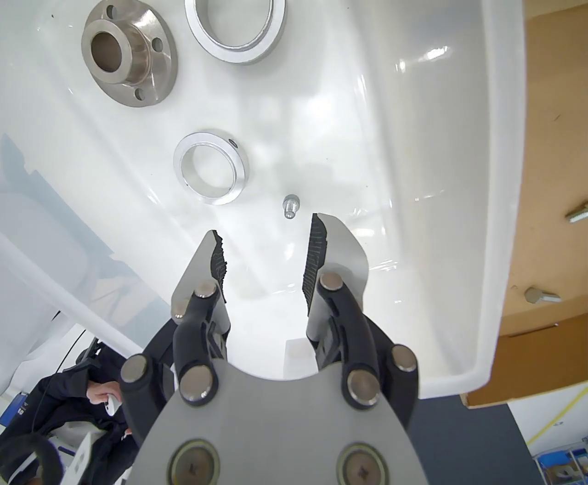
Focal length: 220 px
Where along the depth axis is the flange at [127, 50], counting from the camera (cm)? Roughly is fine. around 10 centimetres
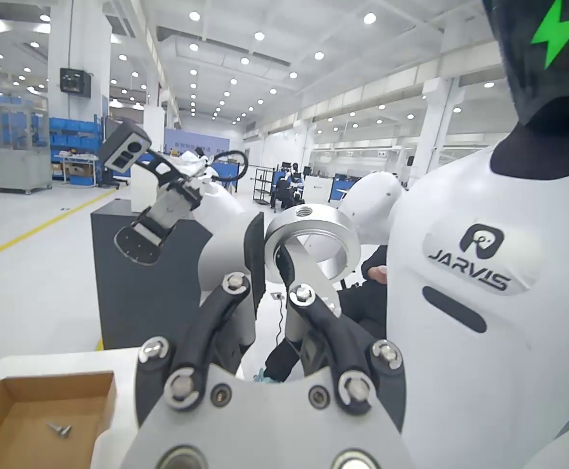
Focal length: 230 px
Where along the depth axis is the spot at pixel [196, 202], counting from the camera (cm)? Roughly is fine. around 32 centimetres
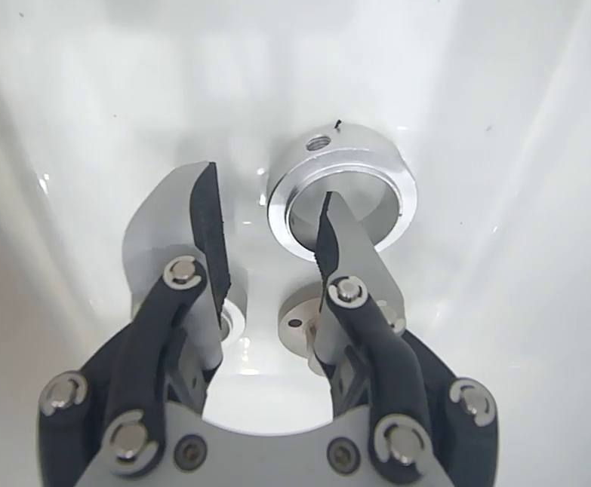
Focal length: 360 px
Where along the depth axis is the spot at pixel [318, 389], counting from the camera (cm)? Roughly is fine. around 23 centimetres
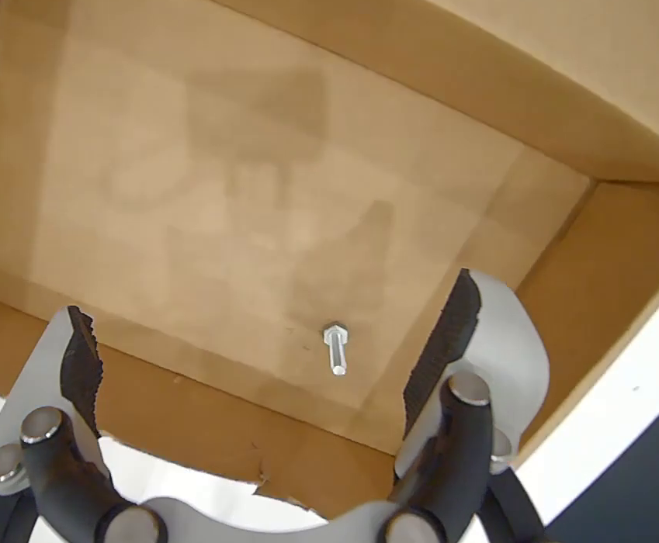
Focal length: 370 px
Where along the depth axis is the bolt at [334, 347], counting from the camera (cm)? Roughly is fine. around 21 centimetres
